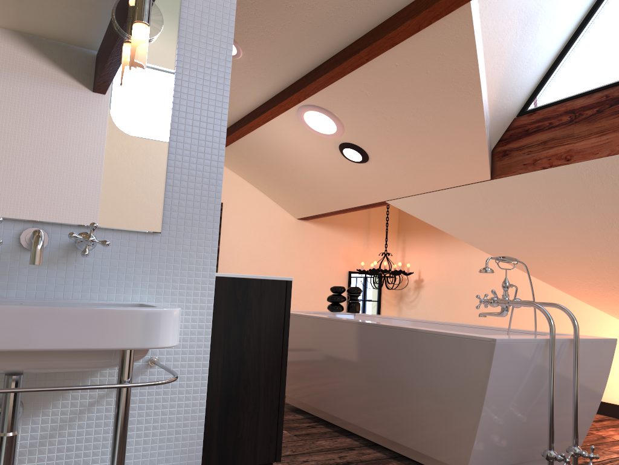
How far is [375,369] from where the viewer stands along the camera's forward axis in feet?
9.06

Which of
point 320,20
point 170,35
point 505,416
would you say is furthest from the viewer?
point 320,20

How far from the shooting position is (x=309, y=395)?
337cm

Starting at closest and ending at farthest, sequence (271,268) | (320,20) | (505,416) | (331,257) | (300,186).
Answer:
(505,416) < (320,20) < (300,186) < (271,268) < (331,257)

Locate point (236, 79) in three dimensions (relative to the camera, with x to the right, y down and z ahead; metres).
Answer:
(-0.50, -1.20, 3.69)

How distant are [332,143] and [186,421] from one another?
279 centimetres

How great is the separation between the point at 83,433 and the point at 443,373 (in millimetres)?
1515

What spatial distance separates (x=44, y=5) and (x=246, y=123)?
276 centimetres

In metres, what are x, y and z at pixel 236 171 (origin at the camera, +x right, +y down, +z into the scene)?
(-0.71, -0.81, 5.24)

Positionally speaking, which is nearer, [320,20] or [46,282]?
[46,282]

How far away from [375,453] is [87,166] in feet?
6.77

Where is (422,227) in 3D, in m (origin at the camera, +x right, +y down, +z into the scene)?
(1.25, -0.29, 5.89)

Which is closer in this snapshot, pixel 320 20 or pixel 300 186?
pixel 320 20

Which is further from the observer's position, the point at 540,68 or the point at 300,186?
the point at 300,186

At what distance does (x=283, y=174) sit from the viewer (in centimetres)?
481

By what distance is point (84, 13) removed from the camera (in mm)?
1399

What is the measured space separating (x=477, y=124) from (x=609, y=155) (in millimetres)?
683

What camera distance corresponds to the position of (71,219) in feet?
4.39

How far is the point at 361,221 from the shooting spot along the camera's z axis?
601 centimetres

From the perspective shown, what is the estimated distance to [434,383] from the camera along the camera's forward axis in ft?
7.81

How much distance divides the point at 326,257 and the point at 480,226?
2.34m

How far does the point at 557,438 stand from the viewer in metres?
2.45

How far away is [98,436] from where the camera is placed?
1374mm
